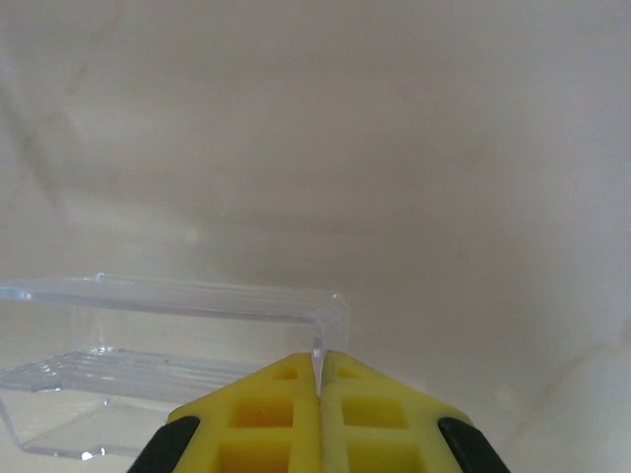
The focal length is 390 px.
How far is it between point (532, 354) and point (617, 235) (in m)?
0.058

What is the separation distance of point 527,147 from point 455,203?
0.112 feet

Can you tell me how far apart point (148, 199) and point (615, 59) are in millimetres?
198

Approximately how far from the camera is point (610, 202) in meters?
0.146

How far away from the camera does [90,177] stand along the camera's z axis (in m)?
0.188

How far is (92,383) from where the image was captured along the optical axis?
7.02 inches

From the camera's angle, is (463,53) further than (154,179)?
No

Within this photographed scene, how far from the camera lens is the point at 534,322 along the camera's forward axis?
15.9cm

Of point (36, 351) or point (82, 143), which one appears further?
point (36, 351)

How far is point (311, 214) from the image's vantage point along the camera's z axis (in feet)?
0.557

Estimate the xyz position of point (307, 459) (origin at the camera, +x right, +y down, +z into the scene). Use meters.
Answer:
(-0.001, 0.031, 0.053)

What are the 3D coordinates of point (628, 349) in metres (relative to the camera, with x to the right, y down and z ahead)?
(0.126, 0.045, 0.154)

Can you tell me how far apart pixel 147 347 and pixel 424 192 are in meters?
0.155

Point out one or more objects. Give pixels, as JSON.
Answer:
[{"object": "clear plastic box", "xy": [169, 336]}]

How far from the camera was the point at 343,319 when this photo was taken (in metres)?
0.175

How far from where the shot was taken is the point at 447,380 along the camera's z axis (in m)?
0.171

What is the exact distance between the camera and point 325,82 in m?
0.159

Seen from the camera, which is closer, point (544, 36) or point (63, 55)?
point (544, 36)
